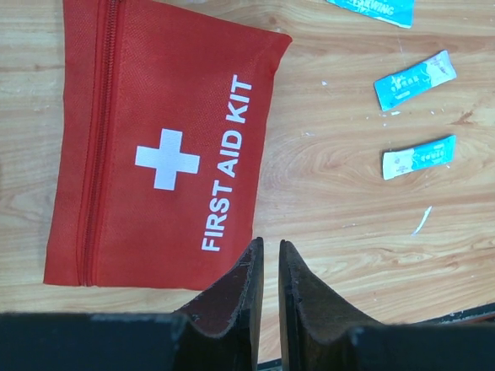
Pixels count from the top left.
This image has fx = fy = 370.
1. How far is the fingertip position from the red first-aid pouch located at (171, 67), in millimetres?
124
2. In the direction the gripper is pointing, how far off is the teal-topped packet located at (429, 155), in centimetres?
15.6
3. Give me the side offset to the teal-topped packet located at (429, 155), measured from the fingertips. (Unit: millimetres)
138 to the right
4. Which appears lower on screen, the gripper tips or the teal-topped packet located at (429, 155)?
the gripper tips
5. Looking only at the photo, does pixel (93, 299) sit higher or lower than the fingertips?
lower
